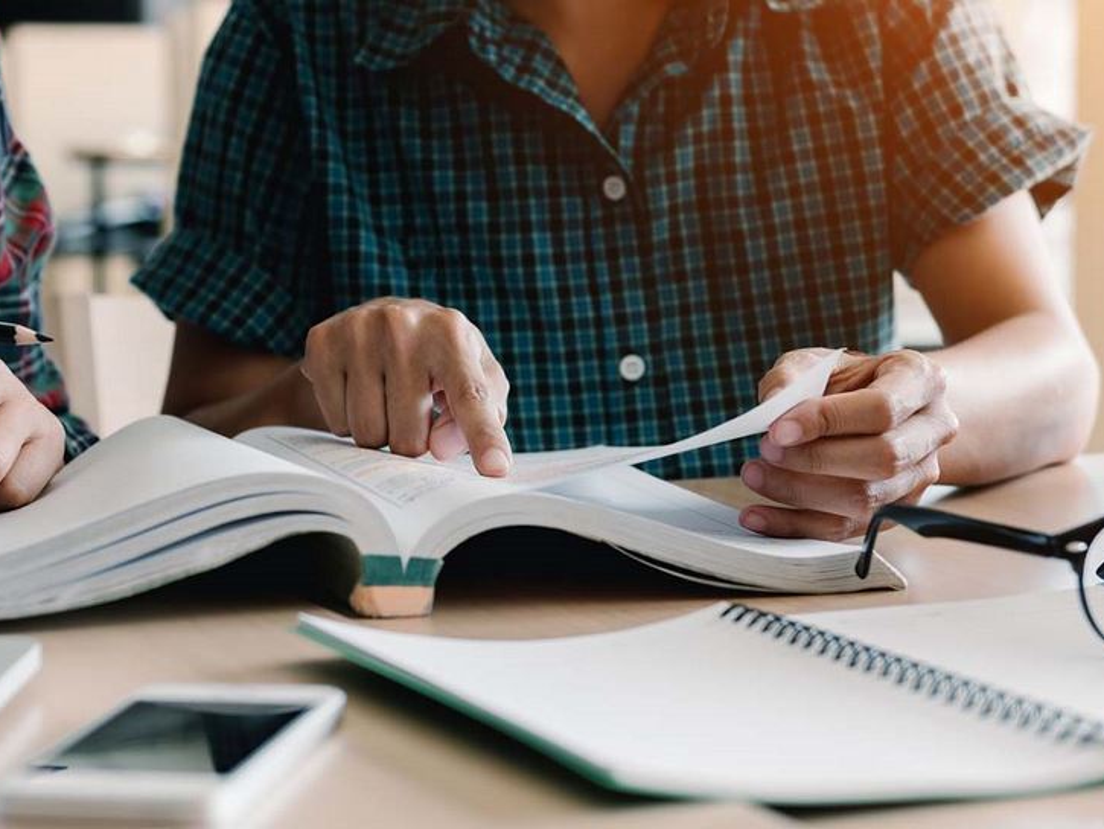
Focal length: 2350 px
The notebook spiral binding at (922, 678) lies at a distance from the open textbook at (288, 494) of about 26 centimetres.
